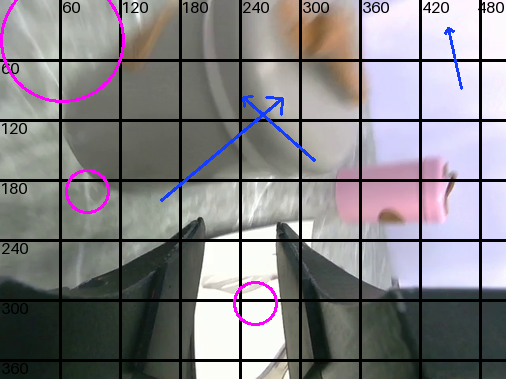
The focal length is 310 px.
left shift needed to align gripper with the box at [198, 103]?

Yes

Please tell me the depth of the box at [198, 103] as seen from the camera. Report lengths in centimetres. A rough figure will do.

13cm

